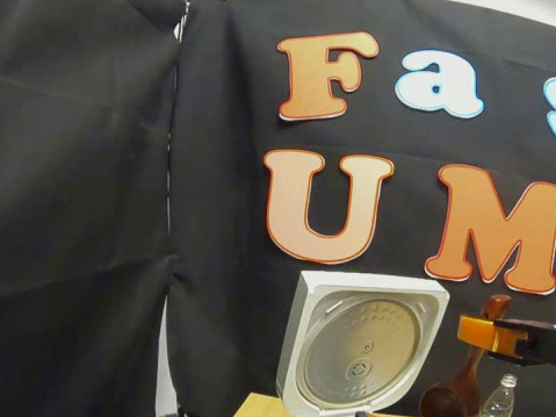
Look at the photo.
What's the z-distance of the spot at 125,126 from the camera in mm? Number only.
840
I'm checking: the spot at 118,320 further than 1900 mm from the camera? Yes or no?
no
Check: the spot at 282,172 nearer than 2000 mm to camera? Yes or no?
yes
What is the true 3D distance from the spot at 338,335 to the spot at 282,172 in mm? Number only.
576
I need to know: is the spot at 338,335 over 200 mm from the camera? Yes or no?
yes
